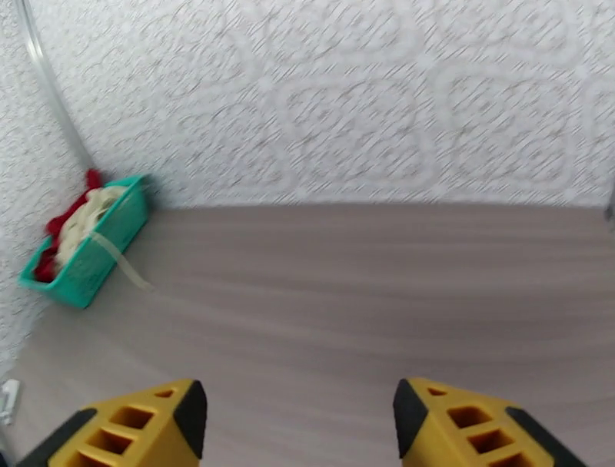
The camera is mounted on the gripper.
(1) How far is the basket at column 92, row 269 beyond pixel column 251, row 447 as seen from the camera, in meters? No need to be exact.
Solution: ~0.25 metres
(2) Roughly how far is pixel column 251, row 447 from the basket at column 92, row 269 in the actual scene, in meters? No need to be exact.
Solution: ~0.47 metres
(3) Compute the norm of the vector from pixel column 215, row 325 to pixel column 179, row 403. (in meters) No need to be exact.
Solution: ~0.35 metres
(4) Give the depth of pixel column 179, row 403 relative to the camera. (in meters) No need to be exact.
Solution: ~0.07 metres
